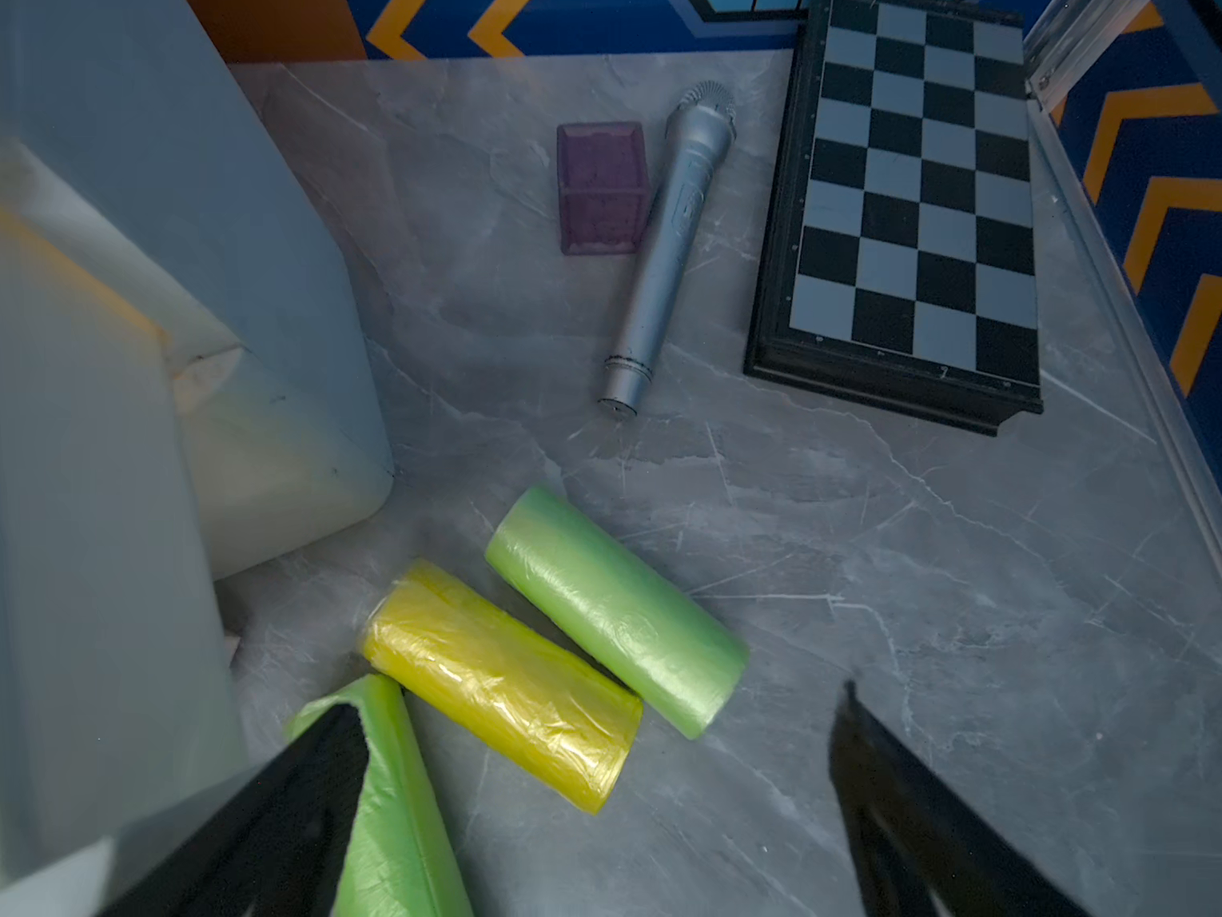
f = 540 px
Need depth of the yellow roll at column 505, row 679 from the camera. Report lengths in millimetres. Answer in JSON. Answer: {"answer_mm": 242}
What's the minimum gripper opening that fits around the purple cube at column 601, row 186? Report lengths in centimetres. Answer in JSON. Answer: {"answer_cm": 5.6}
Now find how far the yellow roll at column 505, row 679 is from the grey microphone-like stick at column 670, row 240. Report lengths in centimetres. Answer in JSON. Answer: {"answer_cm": 25.3}
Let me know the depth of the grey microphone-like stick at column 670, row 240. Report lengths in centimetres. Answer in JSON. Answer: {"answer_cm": 33.9}
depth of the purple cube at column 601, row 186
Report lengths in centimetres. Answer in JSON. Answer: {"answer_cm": 32.8}
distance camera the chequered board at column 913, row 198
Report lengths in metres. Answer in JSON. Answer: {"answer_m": 0.346}
